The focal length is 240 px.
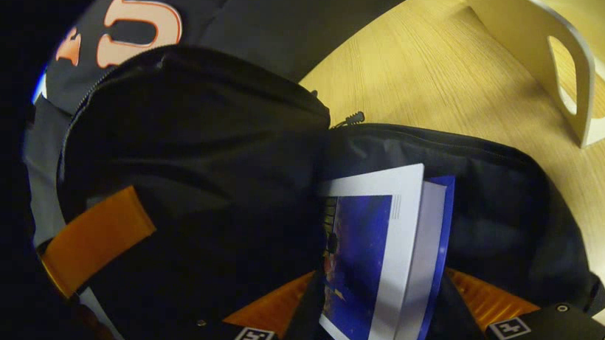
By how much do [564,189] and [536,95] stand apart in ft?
0.35

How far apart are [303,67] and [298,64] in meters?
0.02

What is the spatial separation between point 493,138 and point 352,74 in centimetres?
32.1

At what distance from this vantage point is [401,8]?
0.36 metres

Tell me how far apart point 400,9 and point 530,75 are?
0.36 meters

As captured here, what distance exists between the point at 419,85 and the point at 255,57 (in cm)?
43.2

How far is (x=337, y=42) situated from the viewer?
19.79 inches

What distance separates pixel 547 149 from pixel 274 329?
230 mm

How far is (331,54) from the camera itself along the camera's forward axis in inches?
21.12

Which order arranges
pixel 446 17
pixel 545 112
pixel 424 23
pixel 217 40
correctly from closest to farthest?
pixel 545 112
pixel 446 17
pixel 424 23
pixel 217 40

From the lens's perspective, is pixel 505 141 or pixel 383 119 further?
pixel 383 119

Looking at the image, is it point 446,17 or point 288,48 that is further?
point 288,48

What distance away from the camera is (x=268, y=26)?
1.444 feet

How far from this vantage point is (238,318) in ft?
0.25

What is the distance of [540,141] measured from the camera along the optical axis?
121mm

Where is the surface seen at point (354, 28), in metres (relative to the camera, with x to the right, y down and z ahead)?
(0.094, -0.376, 0.456)

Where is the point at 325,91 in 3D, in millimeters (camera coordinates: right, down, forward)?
(41, -196, 496)

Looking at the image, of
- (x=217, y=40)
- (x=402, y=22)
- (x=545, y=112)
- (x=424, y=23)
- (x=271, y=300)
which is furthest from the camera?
(x=217, y=40)

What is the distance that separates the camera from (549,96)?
115mm

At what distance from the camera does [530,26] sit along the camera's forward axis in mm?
65

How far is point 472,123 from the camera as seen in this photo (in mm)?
188

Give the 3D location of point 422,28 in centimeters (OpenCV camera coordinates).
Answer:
(17.3, -26.9, 28.8)

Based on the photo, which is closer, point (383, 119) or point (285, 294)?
point (285, 294)
